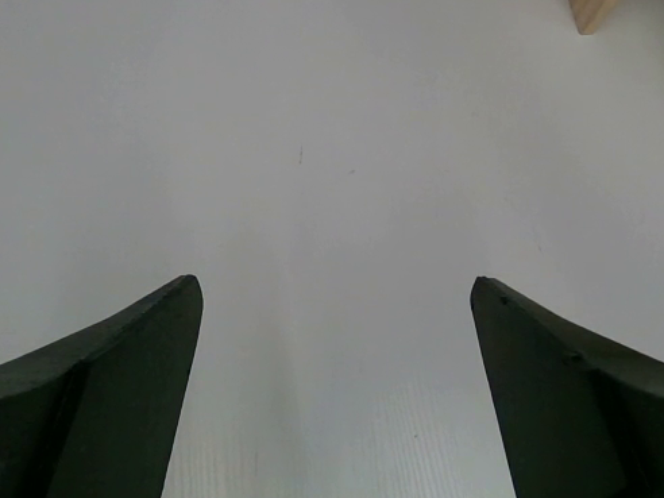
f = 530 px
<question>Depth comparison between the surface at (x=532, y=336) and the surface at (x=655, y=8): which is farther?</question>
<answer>The surface at (x=655, y=8).</answer>
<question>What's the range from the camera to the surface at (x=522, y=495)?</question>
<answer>The surface at (x=522, y=495) sits about 11.4 centimetres away.</answer>
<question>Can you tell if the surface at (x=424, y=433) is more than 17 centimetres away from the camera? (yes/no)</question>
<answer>Yes.</answer>
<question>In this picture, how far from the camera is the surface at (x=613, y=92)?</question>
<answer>49.8 centimetres.</answer>
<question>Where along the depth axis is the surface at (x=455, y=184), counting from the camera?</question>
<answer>45.3 centimetres or so.</answer>
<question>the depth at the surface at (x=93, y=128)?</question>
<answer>45.1 centimetres, roughly.</answer>
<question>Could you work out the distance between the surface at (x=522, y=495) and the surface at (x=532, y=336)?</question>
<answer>I get 3.6 centimetres.</answer>
